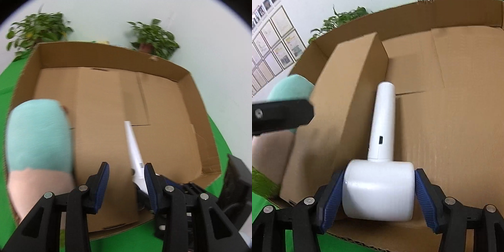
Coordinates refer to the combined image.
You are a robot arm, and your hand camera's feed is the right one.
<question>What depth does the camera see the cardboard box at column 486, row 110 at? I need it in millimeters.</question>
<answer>About 121 millimeters.</answer>
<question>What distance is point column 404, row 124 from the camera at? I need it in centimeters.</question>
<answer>About 15.6 centimeters.</answer>
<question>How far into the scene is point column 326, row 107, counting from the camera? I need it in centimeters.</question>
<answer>About 14.6 centimeters.</answer>
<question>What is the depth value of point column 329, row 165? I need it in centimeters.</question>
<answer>About 11.7 centimeters.</answer>
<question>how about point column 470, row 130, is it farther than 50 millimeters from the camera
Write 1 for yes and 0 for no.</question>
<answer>1</answer>
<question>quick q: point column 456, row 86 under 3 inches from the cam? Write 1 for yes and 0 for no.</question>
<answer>0</answer>
